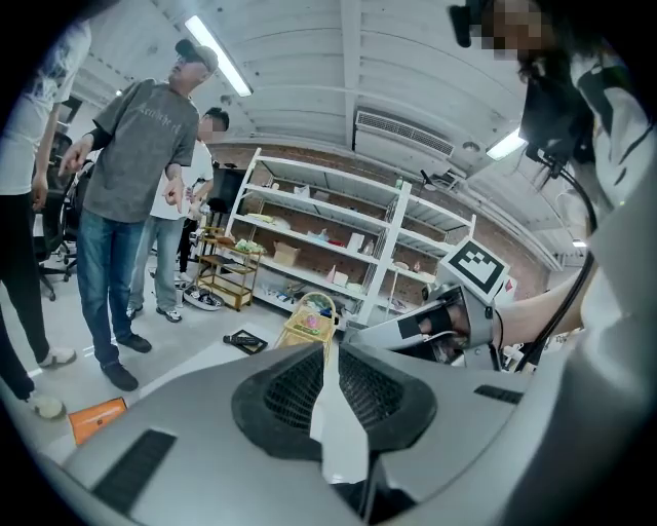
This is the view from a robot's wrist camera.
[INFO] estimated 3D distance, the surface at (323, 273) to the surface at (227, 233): 147 cm
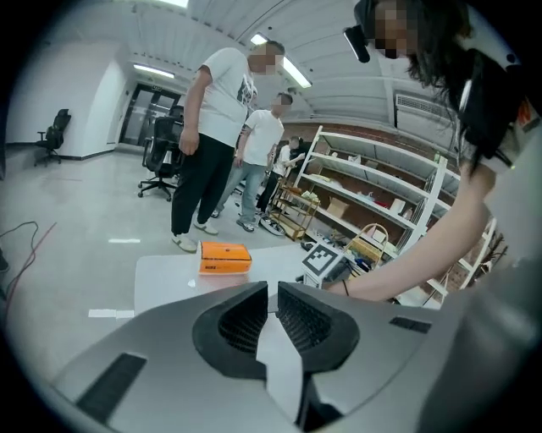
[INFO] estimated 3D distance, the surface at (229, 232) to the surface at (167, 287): 123 cm
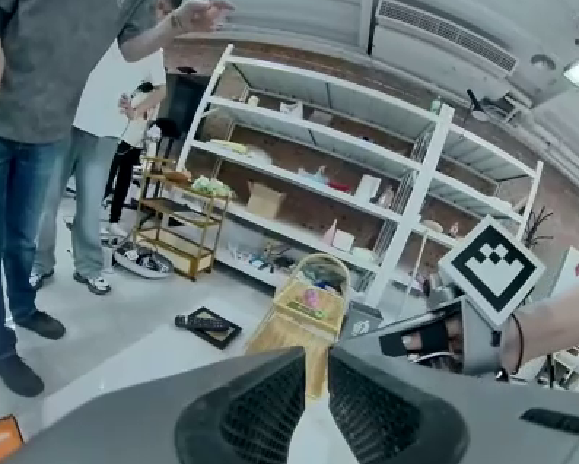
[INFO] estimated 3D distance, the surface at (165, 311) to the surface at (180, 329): 79 cm
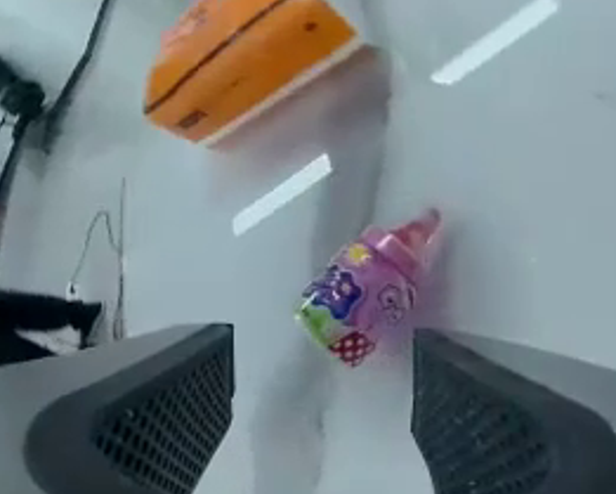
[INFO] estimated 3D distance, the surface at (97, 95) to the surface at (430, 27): 310 cm
